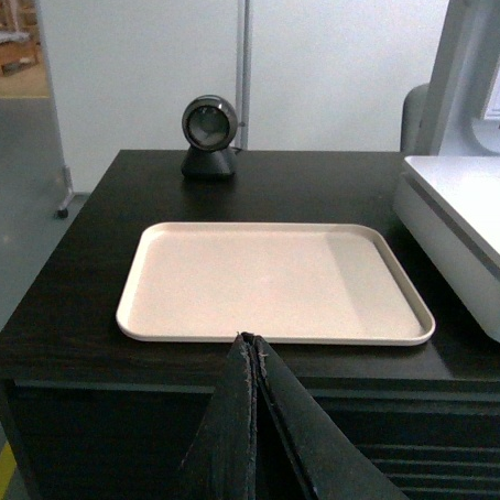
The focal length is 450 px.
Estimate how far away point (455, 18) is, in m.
0.612
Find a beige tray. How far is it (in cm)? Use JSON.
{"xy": [206, 282], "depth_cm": 50.1}
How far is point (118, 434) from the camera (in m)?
0.425
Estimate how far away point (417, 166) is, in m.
0.555
